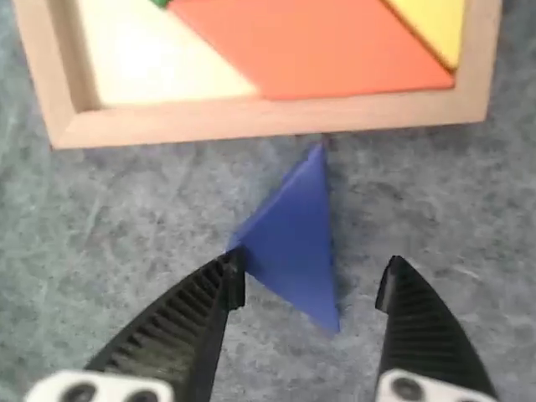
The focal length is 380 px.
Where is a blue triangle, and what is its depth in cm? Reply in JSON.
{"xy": [293, 226], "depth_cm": 11.3}
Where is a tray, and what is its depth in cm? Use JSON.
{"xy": [251, 121], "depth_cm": 10.3}
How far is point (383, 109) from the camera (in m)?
0.101
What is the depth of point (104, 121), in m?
0.104
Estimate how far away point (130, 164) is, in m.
0.117
